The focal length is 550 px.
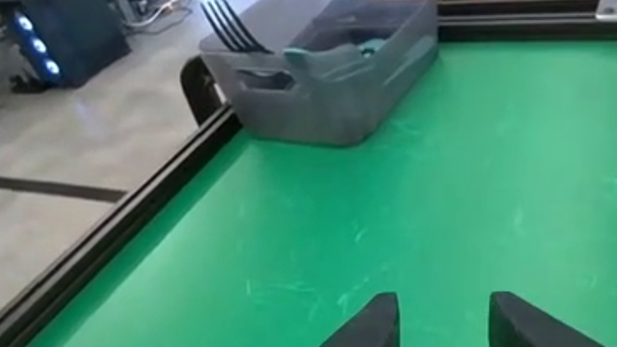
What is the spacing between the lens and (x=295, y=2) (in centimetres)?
54.3

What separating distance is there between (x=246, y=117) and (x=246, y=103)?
1.5cm

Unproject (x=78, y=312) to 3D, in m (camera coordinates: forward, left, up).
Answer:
(0.364, 0.144, -0.089)

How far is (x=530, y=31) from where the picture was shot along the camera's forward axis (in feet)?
1.600

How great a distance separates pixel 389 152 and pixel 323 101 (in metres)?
0.061

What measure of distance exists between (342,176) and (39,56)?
3183 mm

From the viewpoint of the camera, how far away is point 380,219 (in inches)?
13.83

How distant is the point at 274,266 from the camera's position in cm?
34.5

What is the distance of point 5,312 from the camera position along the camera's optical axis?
0.357m

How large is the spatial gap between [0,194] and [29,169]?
0.566 ft

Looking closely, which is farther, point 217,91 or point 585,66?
point 217,91

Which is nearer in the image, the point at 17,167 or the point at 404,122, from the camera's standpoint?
the point at 404,122

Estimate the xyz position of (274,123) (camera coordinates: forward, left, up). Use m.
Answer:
(0.454, 0.025, 0.039)

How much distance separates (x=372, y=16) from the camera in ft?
1.812

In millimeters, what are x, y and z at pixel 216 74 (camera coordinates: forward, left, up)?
(452, 70, 76)

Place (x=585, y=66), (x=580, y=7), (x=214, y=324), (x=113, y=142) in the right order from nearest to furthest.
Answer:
(x=214, y=324)
(x=585, y=66)
(x=580, y=7)
(x=113, y=142)

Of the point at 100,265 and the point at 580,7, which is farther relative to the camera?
the point at 580,7

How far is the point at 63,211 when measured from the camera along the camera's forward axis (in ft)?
7.290

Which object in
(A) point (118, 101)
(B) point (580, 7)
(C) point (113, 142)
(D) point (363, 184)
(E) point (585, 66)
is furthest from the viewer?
(A) point (118, 101)

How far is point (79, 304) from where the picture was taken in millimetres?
370

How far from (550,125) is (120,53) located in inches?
134.22

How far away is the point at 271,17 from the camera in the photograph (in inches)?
20.19

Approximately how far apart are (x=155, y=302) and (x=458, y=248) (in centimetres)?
19.0
